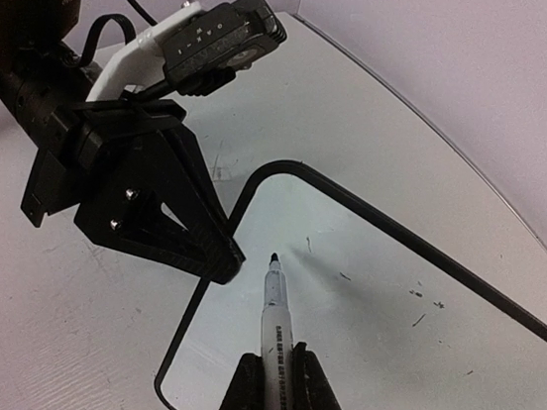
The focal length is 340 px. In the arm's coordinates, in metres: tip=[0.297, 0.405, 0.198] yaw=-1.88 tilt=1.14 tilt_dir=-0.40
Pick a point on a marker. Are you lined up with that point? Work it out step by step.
Marker: at (272, 314)
Where the gripper would land, going straight down: (283, 367)
Gap right in the picture: about -0.004 m
Gap up in the picture: about 0.018 m
Picture right, in the arm's axes = (cos(yaw), sin(yaw)) = (cos(-1.88), sin(-1.88)) = (-0.304, -0.953)
Picture up, in the arm's axes = (-sin(yaw), cos(yaw)) = (0.953, -0.304)
Move = gap right * picture right + gap up * picture up = -0.004 * (-0.304, -0.953) + 0.018 * (0.953, -0.304) = (0.018, -0.002) m
Target = tip + move = (0.297, 0.405) + (0.018, -0.002) = (0.315, 0.403) m
Distance to move = sqrt(0.018^2 + (-0.002)^2) = 0.018 m
Lined up (within 0.02 m)? 0.018 < 0.02, so yes
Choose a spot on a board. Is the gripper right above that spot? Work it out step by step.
Board: at (392, 324)
Where the gripper would land, going straight down: (283, 367)
Gap right in the picture: about 0.058 m
Gap up in the picture: about 0.025 m
Picture right, in the arm's axes = (cos(yaw), sin(yaw)) = (cos(-1.88), sin(-1.88)) = (-0.304, -0.953)
Picture up, in the arm's axes = (-sin(yaw), cos(yaw)) = (0.953, -0.304)
Move = gap right * picture right + gap up * picture up = 0.058 * (-0.304, -0.953) + 0.025 * (0.953, -0.304) = (0.006, -0.063) m
Target = tip + move = (0.297, 0.405) + (0.006, -0.063) = (0.303, 0.342) m
Distance to move = sqrt(0.006^2 + (-0.063)^2) = 0.063 m
Lined up (within 0.02 m)? 0.063 >= 0.02, so no
